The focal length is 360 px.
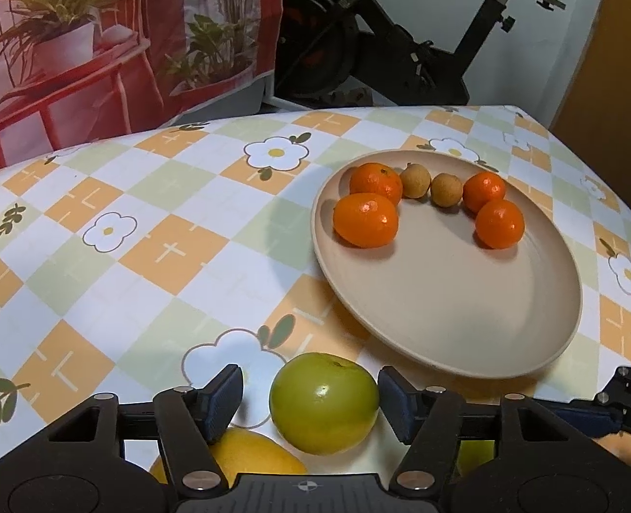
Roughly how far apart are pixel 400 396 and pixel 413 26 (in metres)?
1.394

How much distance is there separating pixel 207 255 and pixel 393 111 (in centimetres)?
28.6

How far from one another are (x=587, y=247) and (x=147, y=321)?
36.7 cm

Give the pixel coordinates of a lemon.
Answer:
[258,453]

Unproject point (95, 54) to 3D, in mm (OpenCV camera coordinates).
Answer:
(-446, -431, 567)

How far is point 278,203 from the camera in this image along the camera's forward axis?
267 mm

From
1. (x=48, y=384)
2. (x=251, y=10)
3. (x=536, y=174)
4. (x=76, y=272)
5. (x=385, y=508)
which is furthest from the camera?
(x=251, y=10)

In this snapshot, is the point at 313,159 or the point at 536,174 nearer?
the point at 313,159

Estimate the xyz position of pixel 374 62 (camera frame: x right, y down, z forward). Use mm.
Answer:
(196, -641, 1070)

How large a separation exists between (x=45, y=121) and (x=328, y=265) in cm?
70.2

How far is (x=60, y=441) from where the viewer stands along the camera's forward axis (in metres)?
0.064

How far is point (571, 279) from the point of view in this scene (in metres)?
0.212

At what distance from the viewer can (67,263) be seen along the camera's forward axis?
0.213m

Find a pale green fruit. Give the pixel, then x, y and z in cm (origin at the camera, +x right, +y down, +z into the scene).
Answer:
(324, 402), at (0.3, 5.3, 12.4)

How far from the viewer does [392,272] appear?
0.226 m

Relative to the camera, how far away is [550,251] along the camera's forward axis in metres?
0.239

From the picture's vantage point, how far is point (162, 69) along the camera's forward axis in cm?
75.8

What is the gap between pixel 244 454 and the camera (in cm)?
10.4

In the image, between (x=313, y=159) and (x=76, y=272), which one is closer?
(x=76, y=272)
